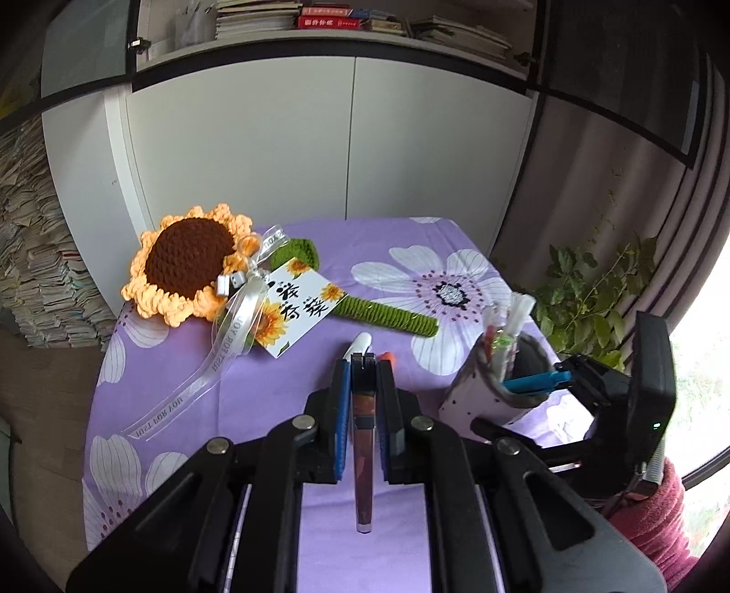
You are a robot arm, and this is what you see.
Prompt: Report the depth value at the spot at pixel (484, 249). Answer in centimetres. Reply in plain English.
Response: Along the camera's viewing axis, the spot at pixel (484, 249) is 92.6 centimeters out.

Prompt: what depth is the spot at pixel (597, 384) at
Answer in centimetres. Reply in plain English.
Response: The estimated depth of the spot at pixel (597, 384) from the camera is 16.5 centimeters.

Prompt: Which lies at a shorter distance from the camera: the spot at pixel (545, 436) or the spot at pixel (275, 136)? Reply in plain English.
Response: Weighing the spot at pixel (545, 436) against the spot at pixel (275, 136) for camera distance, the nearer is the spot at pixel (545, 436).

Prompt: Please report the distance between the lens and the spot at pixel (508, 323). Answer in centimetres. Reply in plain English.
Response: The camera depth at the spot at pixel (508, 323) is 16.8 centimeters.

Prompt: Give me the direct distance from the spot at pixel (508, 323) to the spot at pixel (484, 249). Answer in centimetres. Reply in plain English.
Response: In the real scene, the spot at pixel (508, 323) and the spot at pixel (484, 249) are separated by 84.7 centimeters, point to point.

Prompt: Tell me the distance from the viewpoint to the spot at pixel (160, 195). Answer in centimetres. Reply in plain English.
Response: The picture puts the spot at pixel (160, 195) at a depth of 50.4 centimeters.

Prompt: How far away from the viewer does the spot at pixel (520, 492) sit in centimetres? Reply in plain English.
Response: The range from the camera to the spot at pixel (520, 492) is 4.5 centimeters.

